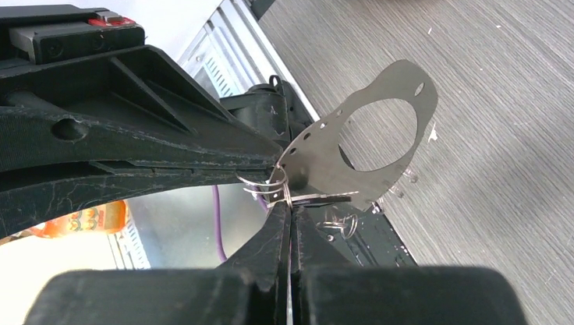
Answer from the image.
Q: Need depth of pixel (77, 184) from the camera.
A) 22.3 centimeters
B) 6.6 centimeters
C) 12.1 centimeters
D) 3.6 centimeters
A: C) 12.1 centimeters
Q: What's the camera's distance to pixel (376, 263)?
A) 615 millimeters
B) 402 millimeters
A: B) 402 millimeters
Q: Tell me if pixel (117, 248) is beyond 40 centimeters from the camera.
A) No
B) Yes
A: B) Yes
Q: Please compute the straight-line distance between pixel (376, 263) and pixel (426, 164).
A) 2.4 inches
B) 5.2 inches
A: B) 5.2 inches
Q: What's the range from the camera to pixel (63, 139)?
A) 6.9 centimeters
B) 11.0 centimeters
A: B) 11.0 centimeters
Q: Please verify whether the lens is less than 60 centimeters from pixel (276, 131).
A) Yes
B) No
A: A) Yes
